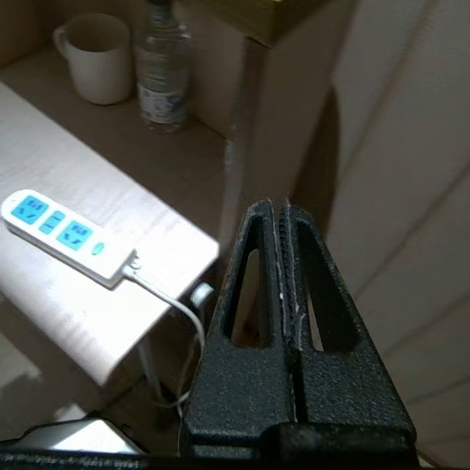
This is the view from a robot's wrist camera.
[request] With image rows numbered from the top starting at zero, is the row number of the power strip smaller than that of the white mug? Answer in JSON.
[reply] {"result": "no"}
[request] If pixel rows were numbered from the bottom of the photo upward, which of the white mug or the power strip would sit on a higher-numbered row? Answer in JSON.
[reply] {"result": "the white mug"}
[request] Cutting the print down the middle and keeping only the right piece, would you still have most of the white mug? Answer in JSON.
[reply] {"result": "no"}
